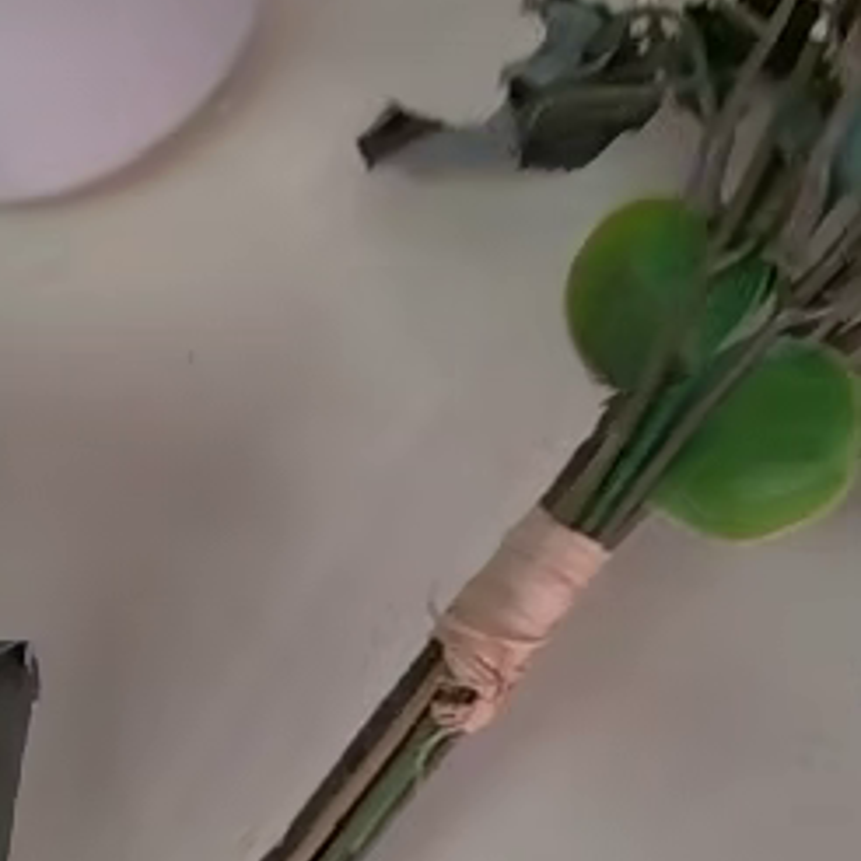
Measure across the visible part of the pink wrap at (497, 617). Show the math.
Real size ≈ 1.1 cm
Endpoints: (463, 592), (536, 646)
Apparent size = √((536 - 463)² + (646 - 592)²) = 91 px
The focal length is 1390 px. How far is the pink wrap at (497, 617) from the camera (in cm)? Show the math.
Distance = focal length × real size / apparent size = 1390 × 1.1 / 91 = 16.8 cm
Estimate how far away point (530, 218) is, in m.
0.204
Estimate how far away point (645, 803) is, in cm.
18.3
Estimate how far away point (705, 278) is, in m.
0.164
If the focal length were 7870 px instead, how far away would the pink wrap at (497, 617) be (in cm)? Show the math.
Distance = focal length × real size / apparent size = 7870 × 1.1 / 91 = 95.1 cm
